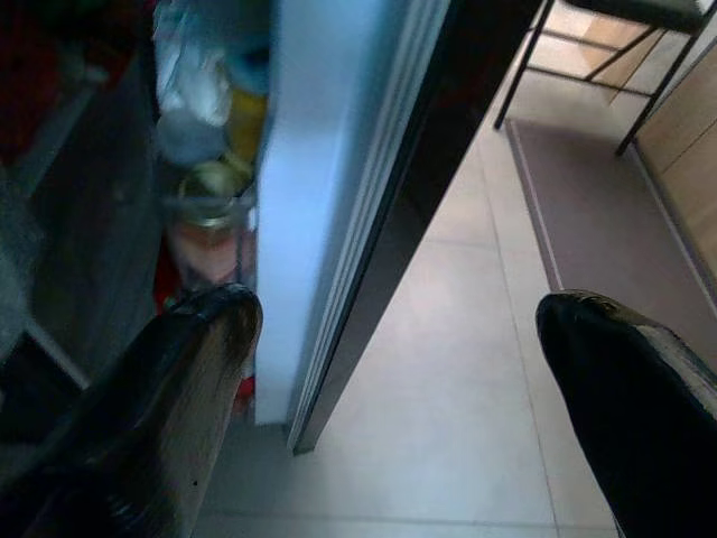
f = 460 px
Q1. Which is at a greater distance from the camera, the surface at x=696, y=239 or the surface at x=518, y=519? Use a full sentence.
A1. Of the surface at x=696, y=239 and the surface at x=518, y=519, the one farther from the camera is the surface at x=696, y=239.

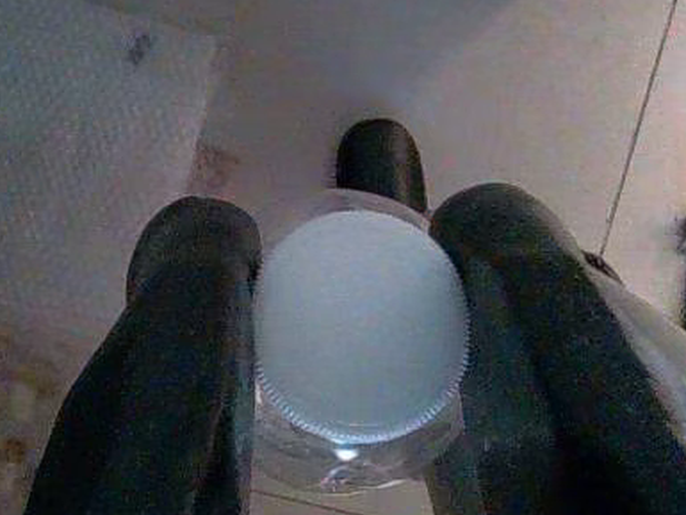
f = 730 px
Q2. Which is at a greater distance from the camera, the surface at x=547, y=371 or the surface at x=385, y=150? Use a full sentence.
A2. Of the surface at x=547, y=371 and the surface at x=385, y=150, the one farther from the camera is the surface at x=385, y=150.

